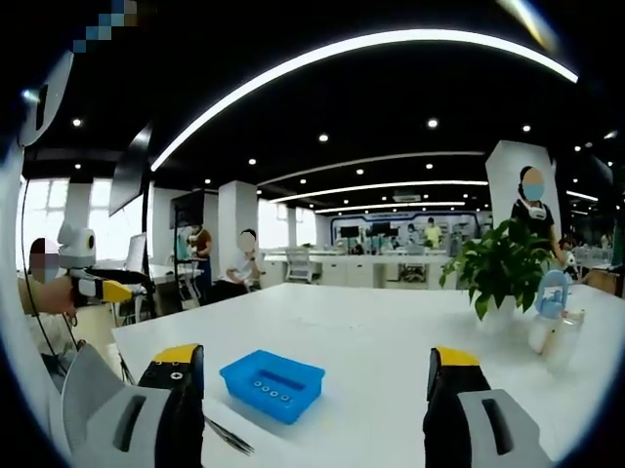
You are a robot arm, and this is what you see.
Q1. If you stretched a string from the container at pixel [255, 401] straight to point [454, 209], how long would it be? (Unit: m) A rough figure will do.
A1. 5.6 meters

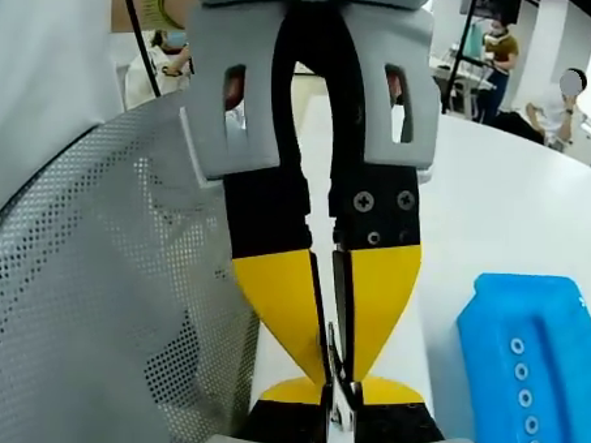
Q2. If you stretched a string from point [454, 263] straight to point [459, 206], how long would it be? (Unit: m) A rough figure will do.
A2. 0.1 meters

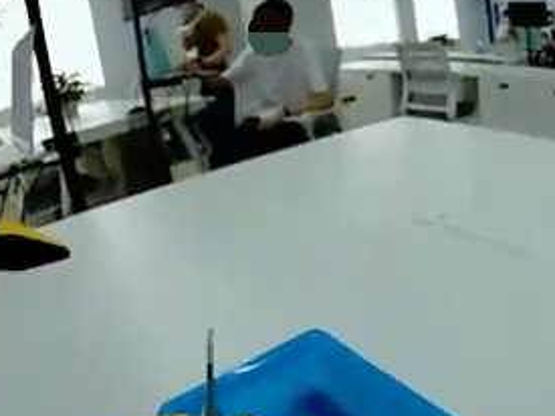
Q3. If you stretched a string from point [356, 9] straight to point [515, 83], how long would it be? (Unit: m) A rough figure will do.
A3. 3.3 meters

